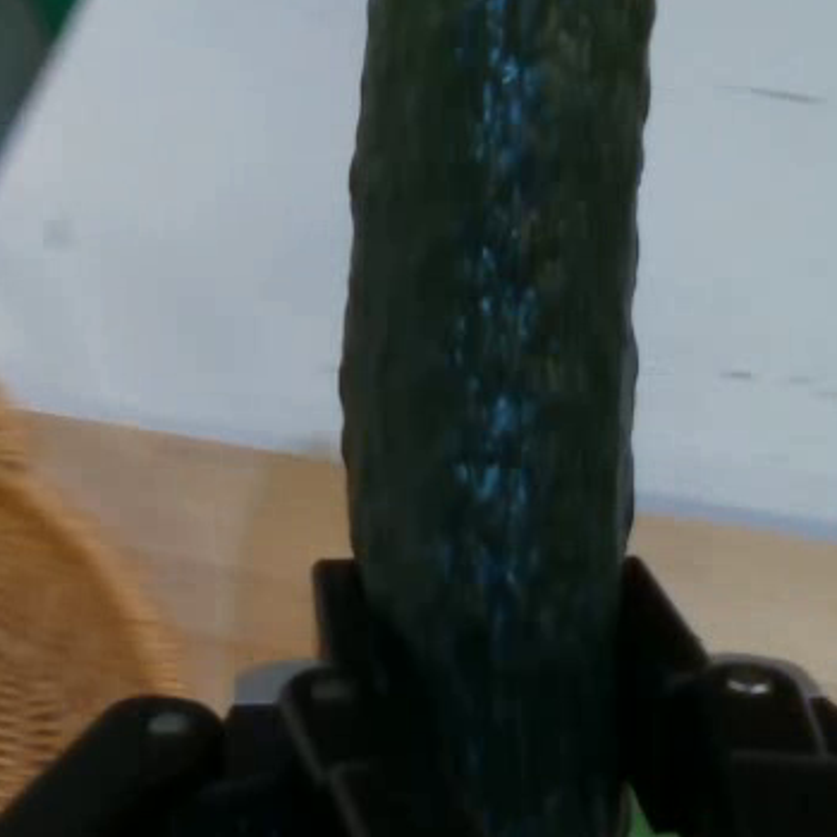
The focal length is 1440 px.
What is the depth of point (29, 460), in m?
0.45
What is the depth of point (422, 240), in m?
0.15
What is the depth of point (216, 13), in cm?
63.3
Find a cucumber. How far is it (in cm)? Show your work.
Pixel: (489, 343)
Edge pixels: (345, 330), (631, 344)
Size in pixels = √((631 − 345)² + (344 − 330)²) = 286 px
Real size ≈ 3.1 cm
Depth = focal length × real size ÷ size in pixels = 1440 × 3.1 ÷ 286 = 15.6 cm
